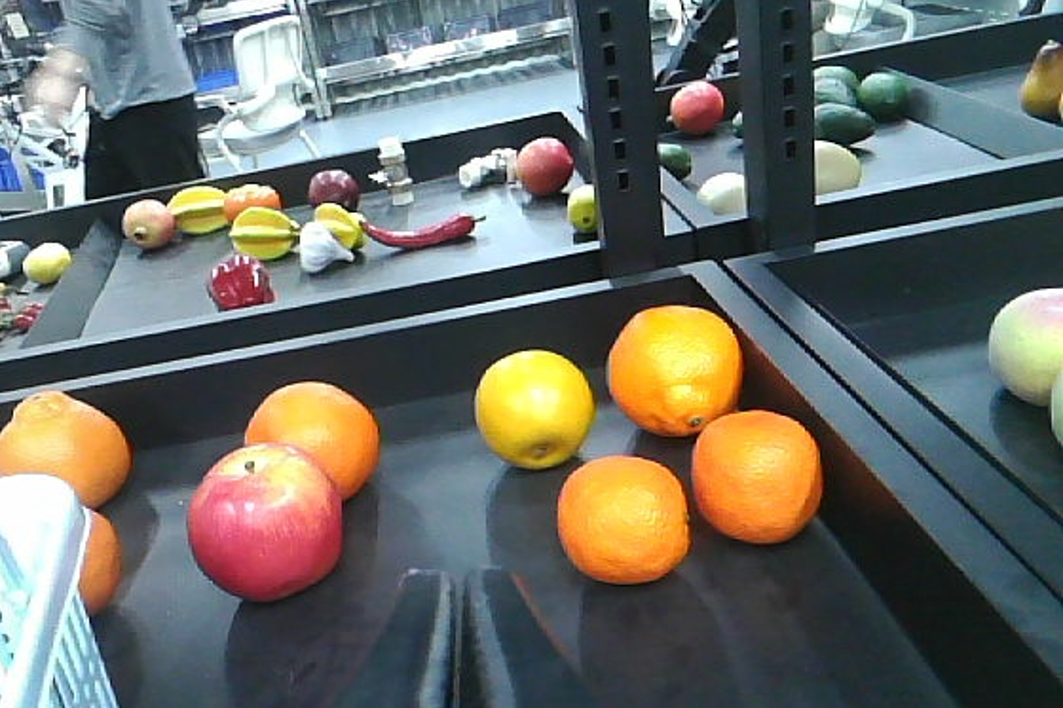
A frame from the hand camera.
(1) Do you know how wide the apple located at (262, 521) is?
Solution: 9.1cm.
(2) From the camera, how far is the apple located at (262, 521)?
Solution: 55.4cm.
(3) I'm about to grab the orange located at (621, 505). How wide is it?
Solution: 7.1cm.
